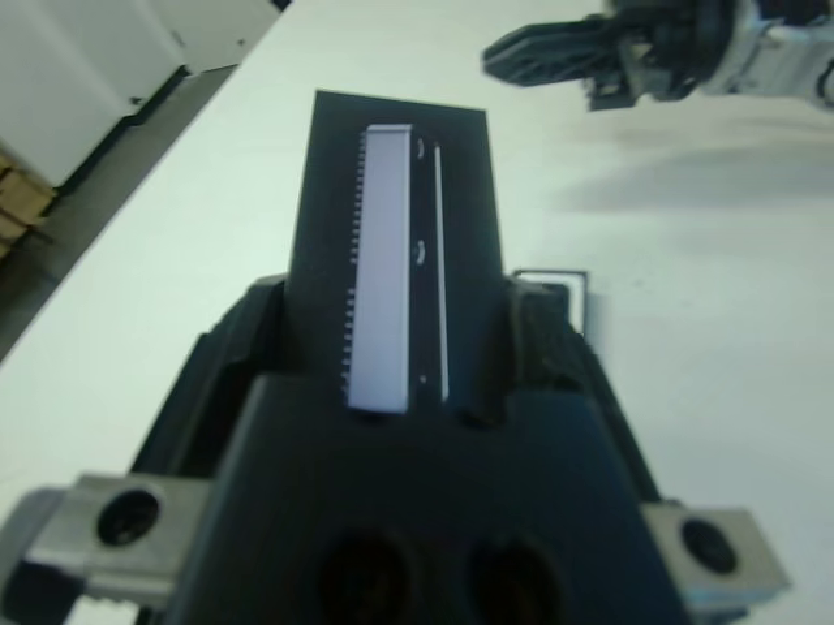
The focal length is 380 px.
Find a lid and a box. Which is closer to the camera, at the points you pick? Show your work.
Lid: at (398, 249), depth ≈ 9.9 cm
Box: at (567, 292), depth ≈ 24.9 cm
Depths: 9.9 < 24.9
Answer: lid
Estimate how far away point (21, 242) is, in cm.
185.1
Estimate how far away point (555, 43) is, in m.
0.24
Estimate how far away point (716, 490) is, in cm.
19.4
